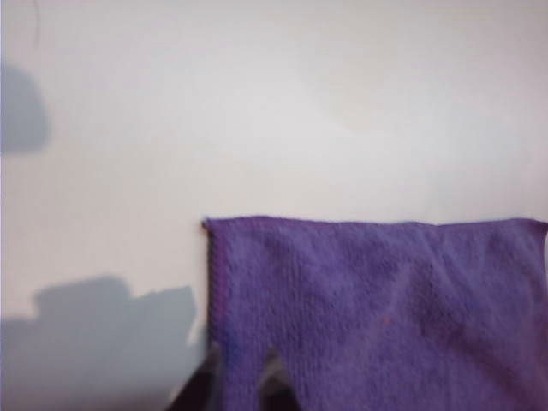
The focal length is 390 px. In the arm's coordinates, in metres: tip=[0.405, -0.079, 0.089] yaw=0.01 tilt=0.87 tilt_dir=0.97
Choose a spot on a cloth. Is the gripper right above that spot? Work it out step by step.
Cloth: at (406, 316)
Spot straight below the gripper: (173, 334)
Error right in the picture ≈ 0.122 m
Error up in the picture ≈ 0.002 m
Picture right, in the arm's axes = (cos(yaw), sin(yaw)) = (cos(0.01), sin(0.01)) = (1.000, 0.010)
Picture up, in the arm's axes = (-sin(yaw), cos(yaw)) = (-0.010, 1.000)
Move = error right × picture right + error up × picture up = 0.122 × (1.000, 0.010) + 0.002 × (-0.010, 1.000) = (0.122, 0.003) m
Goal = tip + move = (0.405, -0.079) + (0.122, 0.003) = (0.527, -0.076) m
Distance to move = √(0.122² + 0.003²) = 0.122 m
Lined up (within 0.02 m)? 0.122 ≥ 0.02, so no
